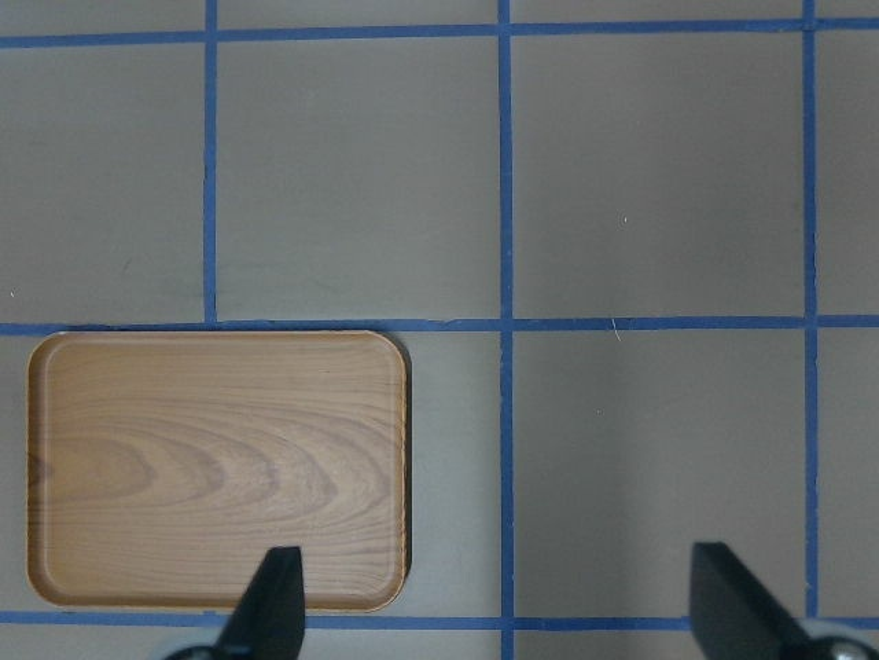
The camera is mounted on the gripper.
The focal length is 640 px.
How far forward must the end effector still travel before its fingertips draw even with the wooden tray near <187, 453>? Round it. Spell it out. Answer: fourteen inches
In this wrist-cam shot, is the wooden tray near <187, 453> right of the fingers? Answer: no
